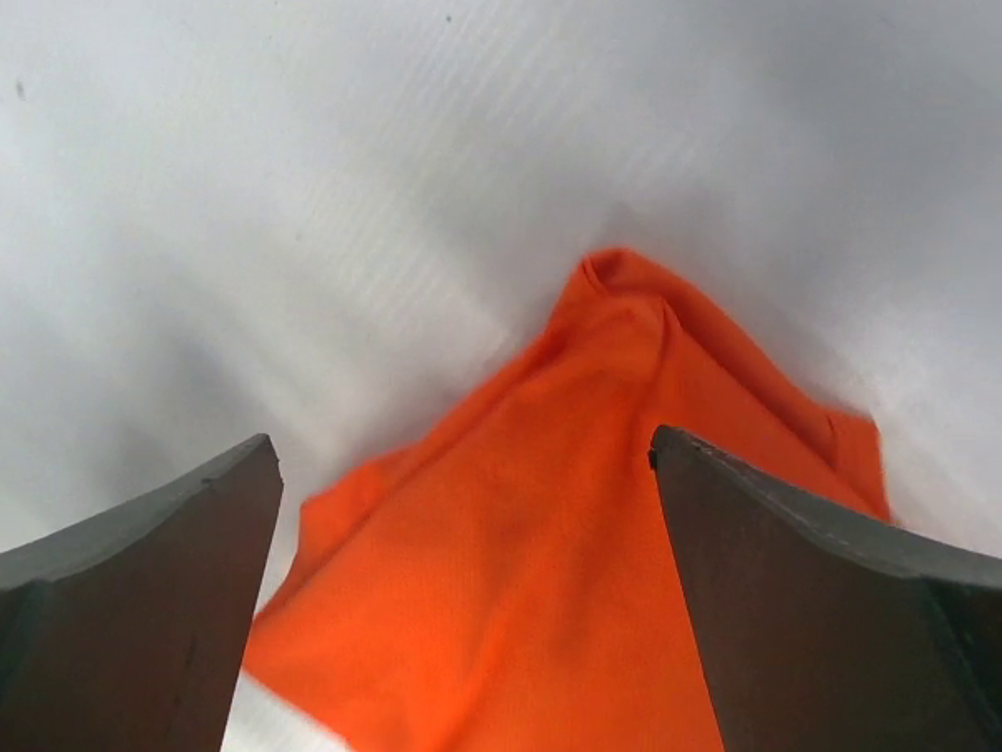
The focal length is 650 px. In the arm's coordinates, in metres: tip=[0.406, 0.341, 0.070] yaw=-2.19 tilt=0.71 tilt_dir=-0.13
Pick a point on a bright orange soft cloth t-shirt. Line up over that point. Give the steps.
Bright orange soft cloth t-shirt: at (480, 601)
Spot straight below the gripper: (519, 397)
Gap right in the picture ≈ -0.010 m
Gap up in the picture ≈ -0.067 m
Picture right, in the arm's axes = (cos(yaw), sin(yaw)) = (cos(-2.19), sin(-2.19)) = (-0.580, -0.814)
Picture up, in the arm's axes = (-sin(yaw), cos(yaw)) = (0.814, -0.580)
Move = gap right × picture right + gap up × picture up = -0.010 × (-0.580, -0.814) + (-0.067) × (0.814, -0.580) = (-0.049, 0.047) m
Target = tip + move = (0.406, 0.341) + (-0.049, 0.047) = (0.357, 0.388) m
Length of the move = √((-0.049)² + 0.047²) = 0.068 m
Lined up to begin with (within 0.02 m)? 0.068 ≥ 0.02, so no
